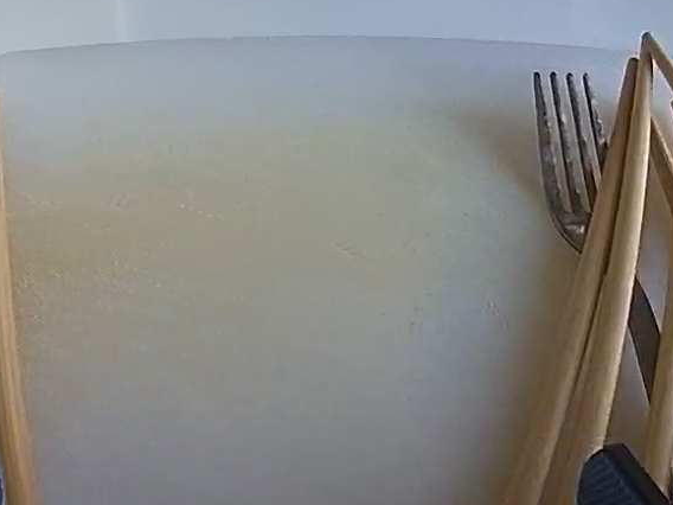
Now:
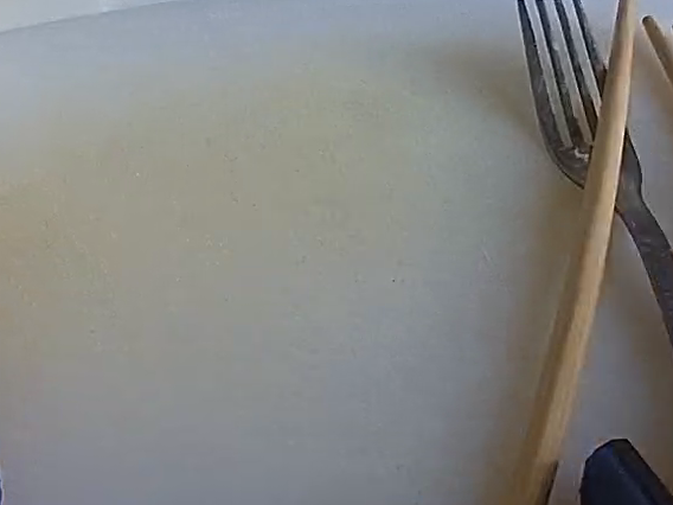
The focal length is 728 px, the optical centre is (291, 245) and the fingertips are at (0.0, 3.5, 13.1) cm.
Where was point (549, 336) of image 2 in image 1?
[541, 382]
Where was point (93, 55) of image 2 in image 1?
[133, 83]
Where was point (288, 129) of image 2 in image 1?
[319, 176]
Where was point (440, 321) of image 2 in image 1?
[448, 362]
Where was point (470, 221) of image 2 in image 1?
[479, 274]
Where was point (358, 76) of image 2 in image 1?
[384, 131]
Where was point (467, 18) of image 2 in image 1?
[486, 86]
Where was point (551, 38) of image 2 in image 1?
[560, 111]
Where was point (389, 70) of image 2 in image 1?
[412, 128]
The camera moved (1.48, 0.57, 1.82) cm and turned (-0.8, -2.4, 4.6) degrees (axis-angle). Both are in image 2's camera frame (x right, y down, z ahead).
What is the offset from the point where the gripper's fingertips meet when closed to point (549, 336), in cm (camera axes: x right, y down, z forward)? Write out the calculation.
Same point in image 1: (541, 382)
Lens distortion: too large to triangulate
Depth ~ 13.5 cm
Right of the camera ~ 5.0 cm
Down from the camera ~ 1.8 cm
From the fingertips = (right, down, depth) - fingertips = (5.0, 1.8, 13.5) - (0.0, 3.5, 13.1) = (5.0, -1.7, 0.4) cm
Would closing now pinch that exact spot? no
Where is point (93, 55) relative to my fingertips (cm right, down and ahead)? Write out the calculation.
Same point in image 1: (133, 83)
Lens distortion: too large to triangulate
Depth ~ 20.6 cm
Right of the camera ~ -5.9 cm
Down from the camera ~ -5.7 cm
From the fingertips = (right, down, depth) - fingertips = (-5.9, -5.7, 20.6) - (0.0, 3.5, 13.1) = (-5.9, -9.2, 7.5) cm
Would closing now pinch that exact spot? no
